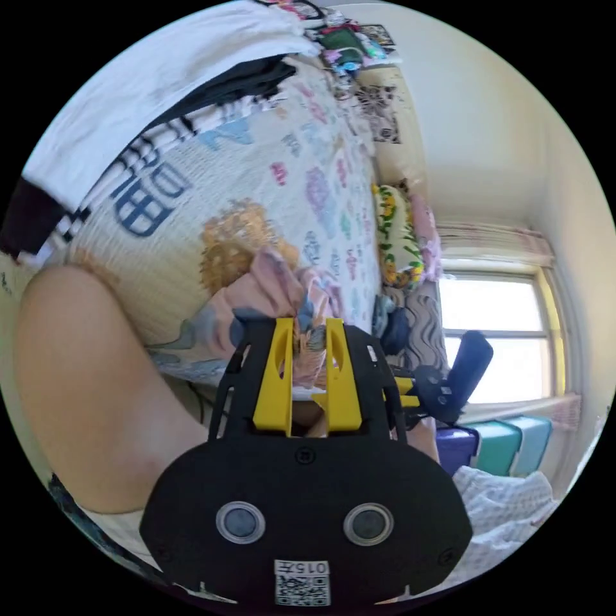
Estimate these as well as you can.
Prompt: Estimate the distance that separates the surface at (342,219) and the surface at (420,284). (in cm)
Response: Approximately 128.7 cm.

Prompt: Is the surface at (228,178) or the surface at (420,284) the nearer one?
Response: The surface at (228,178).

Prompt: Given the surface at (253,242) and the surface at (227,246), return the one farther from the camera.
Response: The surface at (253,242).

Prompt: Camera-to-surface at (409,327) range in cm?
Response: Approximately 122.3 cm.

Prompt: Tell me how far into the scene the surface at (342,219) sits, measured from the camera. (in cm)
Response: Approximately 55.2 cm.

